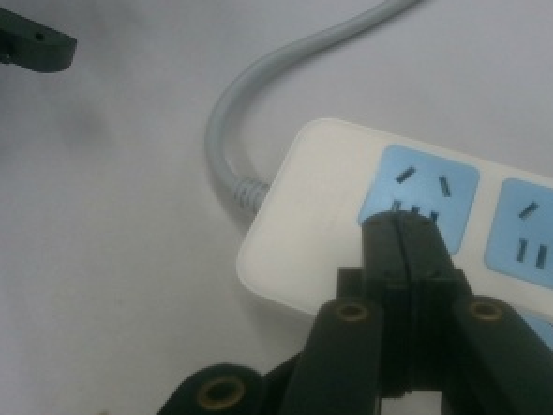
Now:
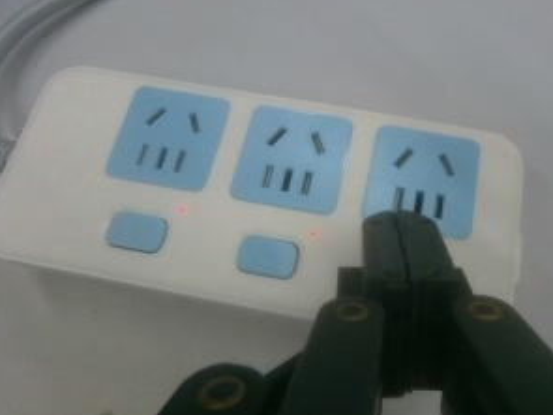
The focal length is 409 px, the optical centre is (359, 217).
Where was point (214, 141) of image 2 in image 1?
[465, 207]
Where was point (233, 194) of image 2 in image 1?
[487, 263]
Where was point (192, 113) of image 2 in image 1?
[442, 176]
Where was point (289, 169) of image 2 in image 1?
[543, 246]
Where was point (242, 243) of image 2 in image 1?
hidden
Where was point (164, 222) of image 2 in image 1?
hidden
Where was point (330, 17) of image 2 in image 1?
[536, 94]
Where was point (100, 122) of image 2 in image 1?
[351, 174]
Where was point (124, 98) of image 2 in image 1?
[374, 153]
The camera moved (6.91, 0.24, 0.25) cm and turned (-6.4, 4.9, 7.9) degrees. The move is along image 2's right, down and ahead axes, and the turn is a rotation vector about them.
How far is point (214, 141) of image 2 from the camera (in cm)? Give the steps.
In image 1: (465, 207)
Lens distortion: small
Corrected for the turn = (465, 207) rotated by (6.4, -4.9, -7.9) degrees = (424, 150)
Disparity in x = 424 - 214 = 210 px
Pixels from centre = 424 - 359 = 65 px
Depth = (focal length * move right - pixels from centre * move ahead) / disparity = (409 * 6.91 - 65 * 0.25) / 210 = (2826.19 - 16.25) / 210 = 2809.94 / 210 = 13.4 cm
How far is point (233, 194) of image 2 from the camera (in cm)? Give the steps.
In image 1: (487, 263)
Lens distortion: small
Corrected for the turn = (487, 263) rotated by (6.4, -4.9, -7.9) degrees = (451, 202)
Disparity in x = 451 - 233 = 218 px
Pixels from centre = 451 - 359 = 92 px
Depth = (focal length * move right - pixels from centre * move ahead) / disparity = (409 * 6.91 - 92 * 0.25) / 218 = (2826.19 - 23) / 218 = 2803.19 / 218 = 12.9 cm
